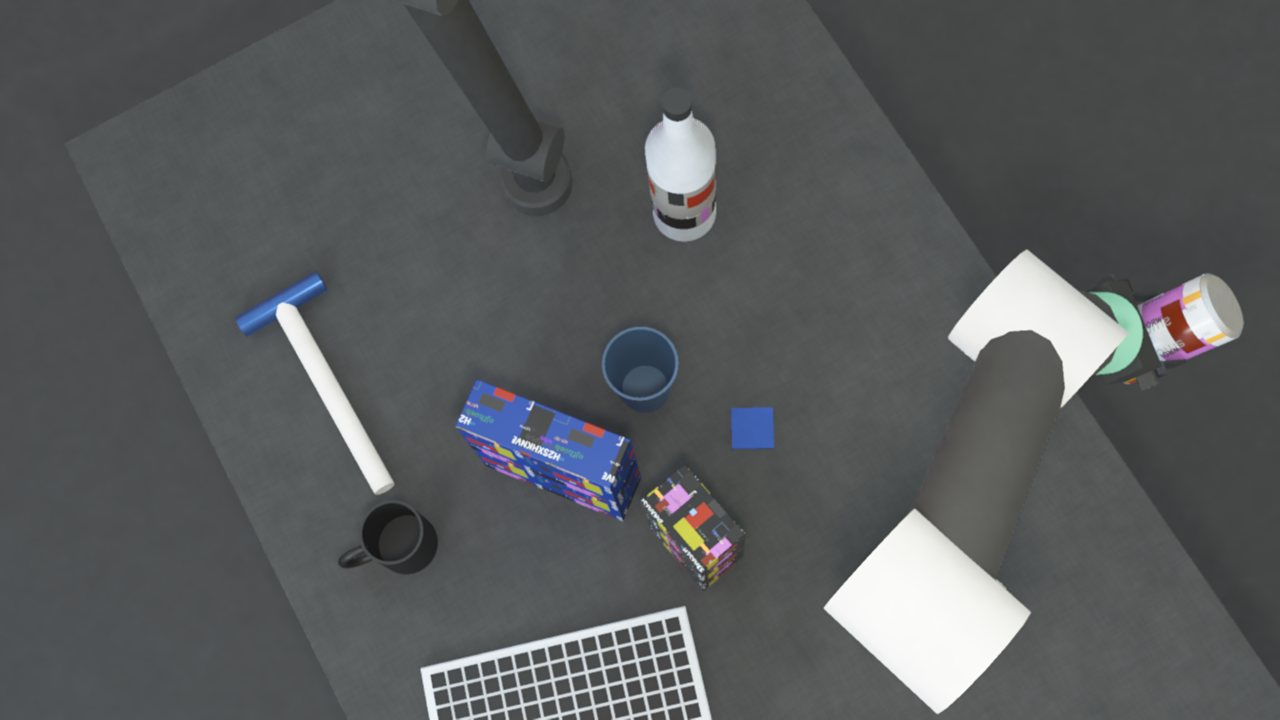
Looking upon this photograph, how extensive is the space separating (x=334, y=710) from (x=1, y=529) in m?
0.654

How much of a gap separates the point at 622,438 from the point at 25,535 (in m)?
1.401

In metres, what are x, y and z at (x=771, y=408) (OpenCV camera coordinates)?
(0.152, 0.056, 1.653)

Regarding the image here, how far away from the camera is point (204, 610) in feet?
7.687

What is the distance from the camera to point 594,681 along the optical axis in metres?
1.567

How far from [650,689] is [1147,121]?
1.485m

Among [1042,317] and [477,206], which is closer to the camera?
[1042,317]

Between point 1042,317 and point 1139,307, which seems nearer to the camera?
point 1042,317

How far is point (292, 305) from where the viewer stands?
1703 millimetres

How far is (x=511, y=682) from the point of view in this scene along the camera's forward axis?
157.1 centimetres

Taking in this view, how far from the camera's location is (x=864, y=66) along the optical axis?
2.542 m

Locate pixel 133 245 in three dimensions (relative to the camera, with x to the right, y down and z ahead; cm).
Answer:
(-62.2, -14.1, 175.7)

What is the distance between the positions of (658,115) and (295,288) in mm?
488

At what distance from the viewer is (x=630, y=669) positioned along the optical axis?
1568 millimetres

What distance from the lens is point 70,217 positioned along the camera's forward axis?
254.8 cm

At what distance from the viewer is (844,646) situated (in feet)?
5.179
